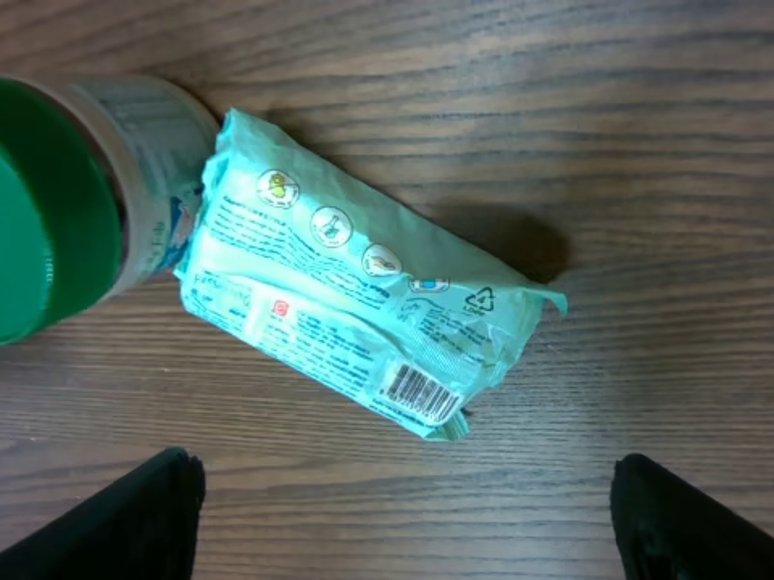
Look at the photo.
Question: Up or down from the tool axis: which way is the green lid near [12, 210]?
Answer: up

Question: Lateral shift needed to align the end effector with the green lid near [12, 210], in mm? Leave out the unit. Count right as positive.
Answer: -91

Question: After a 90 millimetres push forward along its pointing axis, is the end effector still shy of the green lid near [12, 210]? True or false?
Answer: False.

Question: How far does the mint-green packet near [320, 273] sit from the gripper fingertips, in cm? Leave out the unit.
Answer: 8.7

